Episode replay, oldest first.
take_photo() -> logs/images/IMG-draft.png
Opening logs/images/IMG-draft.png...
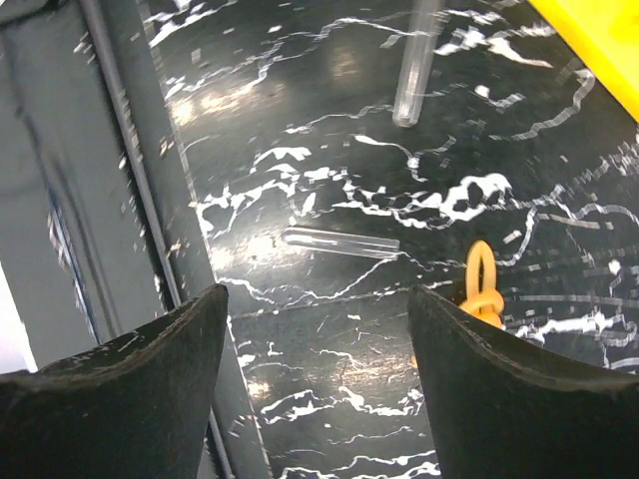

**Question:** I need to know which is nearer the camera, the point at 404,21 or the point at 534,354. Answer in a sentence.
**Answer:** Between the point at 404,21 and the point at 534,354, the one that comes first in depth is the point at 534,354.

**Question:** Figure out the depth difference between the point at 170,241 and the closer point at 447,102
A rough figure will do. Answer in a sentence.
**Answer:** The extra depth of the point at 170,241 over the point at 447,102 is 53 mm.

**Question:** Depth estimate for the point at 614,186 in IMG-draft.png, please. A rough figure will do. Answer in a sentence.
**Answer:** The distance between the lens and the point at 614,186 in IMG-draft.png is 233 mm.

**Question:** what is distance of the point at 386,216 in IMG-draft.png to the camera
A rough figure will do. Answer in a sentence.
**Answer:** From the look of it, the point at 386,216 in IMG-draft.png is 254 mm from the camera.

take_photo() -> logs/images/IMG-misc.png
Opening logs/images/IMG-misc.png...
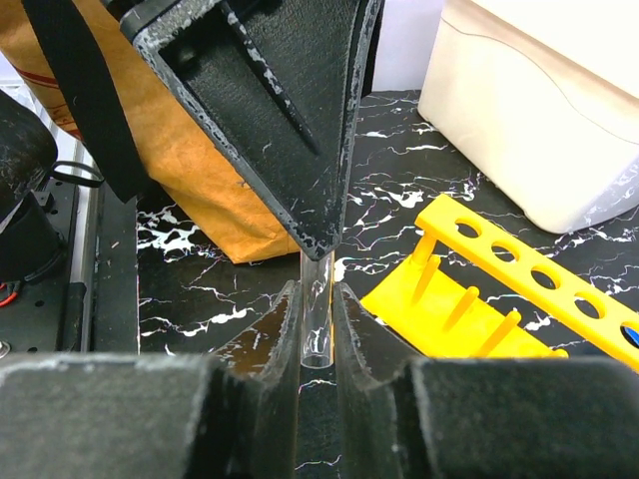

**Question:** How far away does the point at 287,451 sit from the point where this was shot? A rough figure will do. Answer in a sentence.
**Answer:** The camera is separated from the point at 287,451 by 80 mm.

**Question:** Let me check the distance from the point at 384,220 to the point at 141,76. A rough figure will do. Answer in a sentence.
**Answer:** A string stretched from the point at 384,220 to the point at 141,76 would measure 261 mm.

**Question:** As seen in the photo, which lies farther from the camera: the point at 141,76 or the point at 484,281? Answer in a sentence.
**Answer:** Out of the point at 141,76 and the point at 484,281, the one further from the camera is the point at 484,281.

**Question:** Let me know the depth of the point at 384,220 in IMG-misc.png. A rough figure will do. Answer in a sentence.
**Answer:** In camera coordinates, the point at 384,220 in IMG-misc.png has a depth of 422 mm.

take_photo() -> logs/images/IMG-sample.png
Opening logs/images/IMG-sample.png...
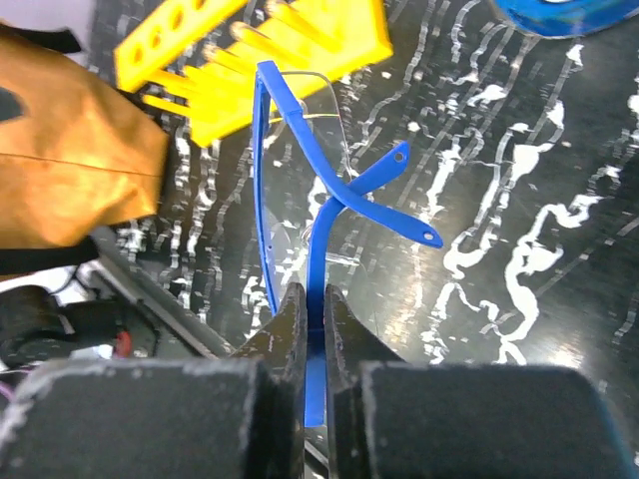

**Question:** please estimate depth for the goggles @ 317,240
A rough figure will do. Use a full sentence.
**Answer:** The camera's distance to the goggles @ 317,240 comes out to 126 mm.

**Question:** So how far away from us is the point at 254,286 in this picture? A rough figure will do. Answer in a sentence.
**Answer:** The range from the camera to the point at 254,286 is 388 mm.

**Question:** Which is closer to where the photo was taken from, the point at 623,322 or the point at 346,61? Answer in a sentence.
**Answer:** In the comparison between the point at 623,322 and the point at 346,61, the closer to the camera is the point at 623,322.

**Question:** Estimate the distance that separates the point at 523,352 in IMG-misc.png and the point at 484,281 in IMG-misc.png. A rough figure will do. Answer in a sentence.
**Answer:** The real-world distance between the point at 523,352 in IMG-misc.png and the point at 484,281 in IMG-misc.png is approximately 83 mm.

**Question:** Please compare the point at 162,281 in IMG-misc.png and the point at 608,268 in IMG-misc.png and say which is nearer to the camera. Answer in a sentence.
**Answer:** Of the point at 162,281 in IMG-misc.png and the point at 608,268 in IMG-misc.png, the shallower in depth is the point at 162,281 in IMG-misc.png.

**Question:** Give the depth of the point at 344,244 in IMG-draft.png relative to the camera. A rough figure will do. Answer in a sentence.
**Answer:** Seen from the camera, the point at 344,244 in IMG-draft.png lies at a depth of 260 mm.

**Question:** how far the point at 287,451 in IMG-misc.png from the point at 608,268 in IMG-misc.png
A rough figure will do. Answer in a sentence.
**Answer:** A string stretched from the point at 287,451 in IMG-misc.png to the point at 608,268 in IMG-misc.png would measure 465 mm.

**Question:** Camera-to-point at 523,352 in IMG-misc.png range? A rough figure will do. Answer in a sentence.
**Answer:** The picture puts the point at 523,352 in IMG-misc.png at a depth of 321 mm.

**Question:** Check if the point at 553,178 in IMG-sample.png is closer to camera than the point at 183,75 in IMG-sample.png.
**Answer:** yes

